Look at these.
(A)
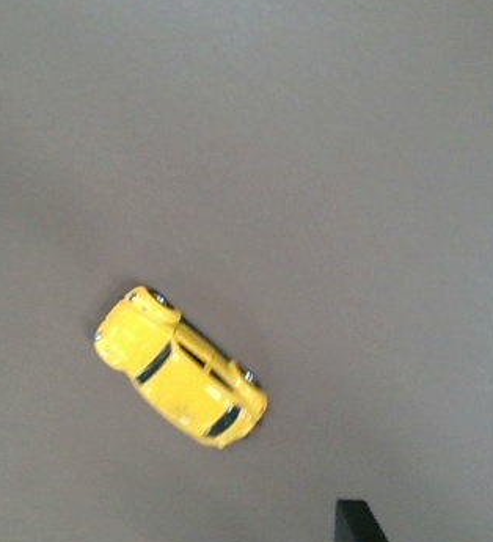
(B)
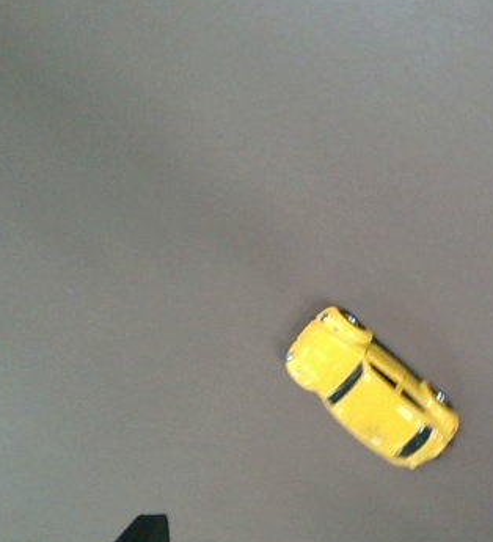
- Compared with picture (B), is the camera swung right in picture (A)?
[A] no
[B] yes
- [B]
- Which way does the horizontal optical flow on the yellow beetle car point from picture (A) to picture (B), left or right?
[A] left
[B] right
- [B]
